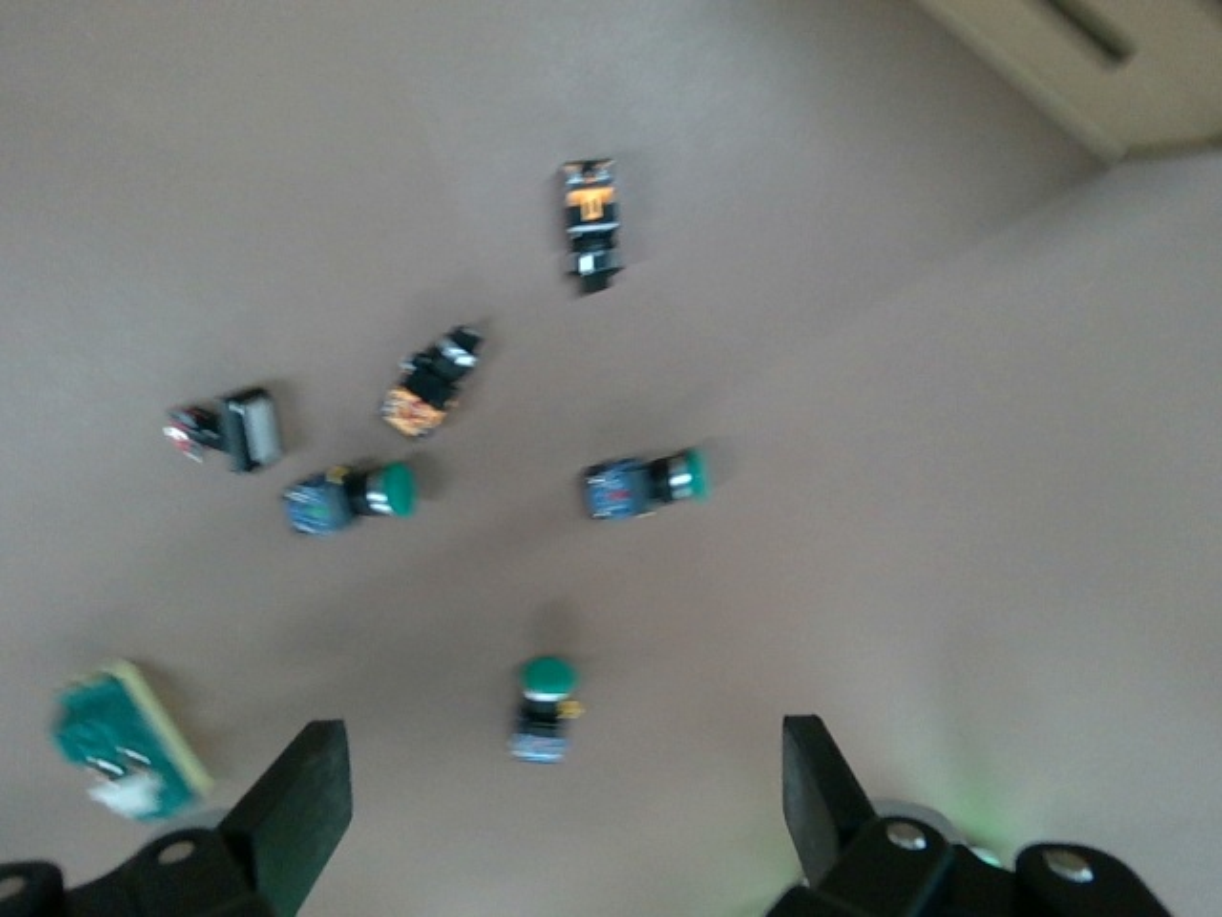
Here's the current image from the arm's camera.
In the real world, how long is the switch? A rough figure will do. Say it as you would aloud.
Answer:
Twelve centimetres.
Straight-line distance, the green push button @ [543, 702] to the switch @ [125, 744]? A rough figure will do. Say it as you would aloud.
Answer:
Thirty centimetres.
